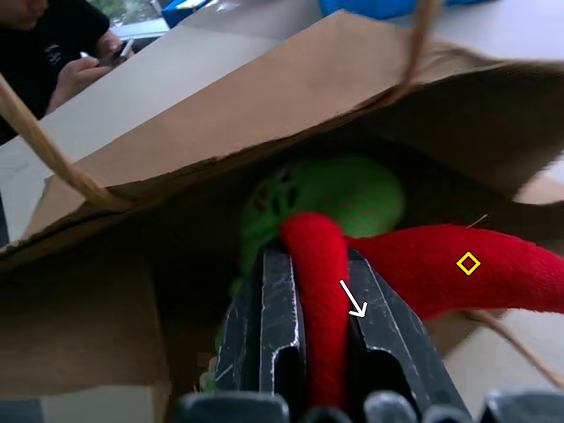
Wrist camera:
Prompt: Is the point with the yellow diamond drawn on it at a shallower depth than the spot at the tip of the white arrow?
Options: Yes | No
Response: No

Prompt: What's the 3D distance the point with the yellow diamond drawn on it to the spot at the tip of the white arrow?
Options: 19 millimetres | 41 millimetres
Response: 41 millimetres

